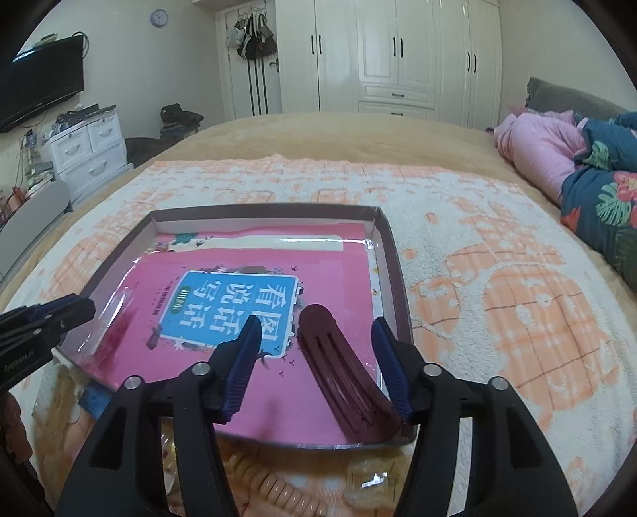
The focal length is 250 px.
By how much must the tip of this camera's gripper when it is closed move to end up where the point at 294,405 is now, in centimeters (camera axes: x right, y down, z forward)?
(-1.5, 5.8, 1.1)

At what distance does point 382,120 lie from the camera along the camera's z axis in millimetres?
1038

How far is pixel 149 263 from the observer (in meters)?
0.252

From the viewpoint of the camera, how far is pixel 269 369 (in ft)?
0.524

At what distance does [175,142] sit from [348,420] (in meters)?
2.004

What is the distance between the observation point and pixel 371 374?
0.155 meters

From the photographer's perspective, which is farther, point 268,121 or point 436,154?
point 268,121

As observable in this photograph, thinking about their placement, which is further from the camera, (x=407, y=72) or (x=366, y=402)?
(x=407, y=72)

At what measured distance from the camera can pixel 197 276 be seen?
230 mm

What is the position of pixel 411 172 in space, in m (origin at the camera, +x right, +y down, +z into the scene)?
(0.191, -0.179, 0.442)

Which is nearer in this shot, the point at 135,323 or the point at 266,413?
the point at 266,413

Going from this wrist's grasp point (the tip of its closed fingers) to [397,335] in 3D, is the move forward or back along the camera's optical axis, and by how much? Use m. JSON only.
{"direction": "forward", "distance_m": 0.027}

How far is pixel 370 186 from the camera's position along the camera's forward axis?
14.48 inches

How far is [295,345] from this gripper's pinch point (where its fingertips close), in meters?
0.055

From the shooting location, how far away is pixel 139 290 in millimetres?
217

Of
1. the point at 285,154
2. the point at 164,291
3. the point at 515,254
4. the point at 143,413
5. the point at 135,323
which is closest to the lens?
the point at 143,413

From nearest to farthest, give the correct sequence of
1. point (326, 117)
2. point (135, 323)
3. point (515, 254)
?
1. point (135, 323)
2. point (515, 254)
3. point (326, 117)

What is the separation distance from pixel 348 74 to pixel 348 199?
2358 mm

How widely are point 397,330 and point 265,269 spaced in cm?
14.0

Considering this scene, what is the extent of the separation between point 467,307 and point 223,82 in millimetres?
3599

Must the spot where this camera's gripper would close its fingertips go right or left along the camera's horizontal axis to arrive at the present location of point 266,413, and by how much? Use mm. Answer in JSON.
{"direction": "left", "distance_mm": 34}

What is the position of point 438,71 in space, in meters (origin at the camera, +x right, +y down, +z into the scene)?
(1.212, -1.888, 1.645)

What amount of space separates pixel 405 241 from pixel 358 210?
6.2 centimetres

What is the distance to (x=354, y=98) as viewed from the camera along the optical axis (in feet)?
6.695

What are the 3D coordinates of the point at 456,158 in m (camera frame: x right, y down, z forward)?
(0.402, -0.297, 0.575)

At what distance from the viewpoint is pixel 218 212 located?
0.908 ft

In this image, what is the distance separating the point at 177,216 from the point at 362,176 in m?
0.307
